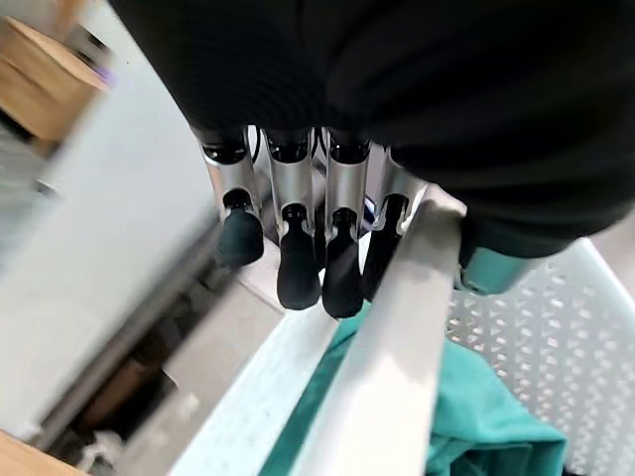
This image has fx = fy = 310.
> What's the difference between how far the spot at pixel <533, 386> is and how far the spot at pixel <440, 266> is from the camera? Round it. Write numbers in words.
Fourteen centimetres
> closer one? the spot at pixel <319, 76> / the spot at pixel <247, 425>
The spot at pixel <319, 76>
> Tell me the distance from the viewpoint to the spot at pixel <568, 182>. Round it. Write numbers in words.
Six centimetres
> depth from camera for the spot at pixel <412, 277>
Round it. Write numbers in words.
Eight centimetres
